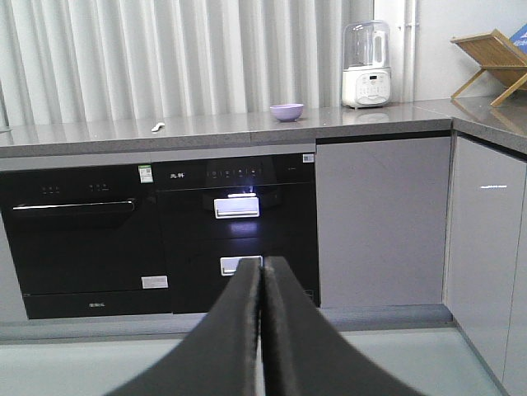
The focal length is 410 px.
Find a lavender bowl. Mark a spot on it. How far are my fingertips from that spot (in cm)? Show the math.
Where the fingertips would meet: at (263, 286), depth ≈ 12.0 cm
Lavender bowl: at (287, 111), depth ≈ 152.5 cm
Forward = object depth − fingertip depth = 152.5 − 12.0 = 140.5 cm
Right of the fingertips ≈ 9.1 cm
Down from the fingertips ≈ -30.3 cm
Distance = √(forward² + right² + down²) = √(140.5² + 9.1² + (-30.3)²) = 144.0 cm
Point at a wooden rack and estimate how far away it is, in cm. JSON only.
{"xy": [494, 58], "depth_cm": 165.6}
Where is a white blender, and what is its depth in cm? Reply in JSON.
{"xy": [366, 67], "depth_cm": 177.6}
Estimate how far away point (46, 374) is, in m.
1.50
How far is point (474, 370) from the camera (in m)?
1.36
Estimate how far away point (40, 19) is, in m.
1.95
